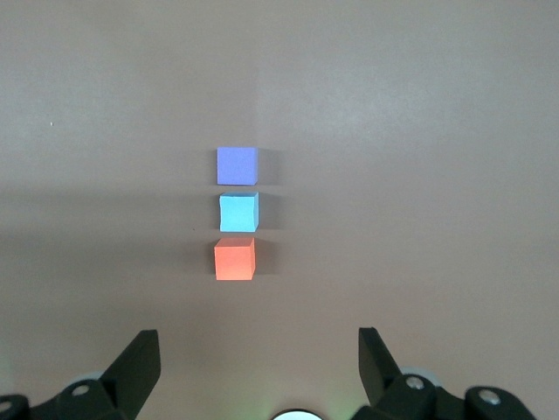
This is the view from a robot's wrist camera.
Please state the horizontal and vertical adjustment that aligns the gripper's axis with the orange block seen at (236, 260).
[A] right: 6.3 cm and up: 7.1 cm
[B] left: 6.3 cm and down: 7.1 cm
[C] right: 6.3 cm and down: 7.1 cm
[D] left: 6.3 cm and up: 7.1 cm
B
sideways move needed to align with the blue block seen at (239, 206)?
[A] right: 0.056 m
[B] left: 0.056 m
B
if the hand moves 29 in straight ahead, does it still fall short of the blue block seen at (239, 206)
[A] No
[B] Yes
A
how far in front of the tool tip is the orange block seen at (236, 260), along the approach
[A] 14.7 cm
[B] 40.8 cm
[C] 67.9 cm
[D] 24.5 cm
B
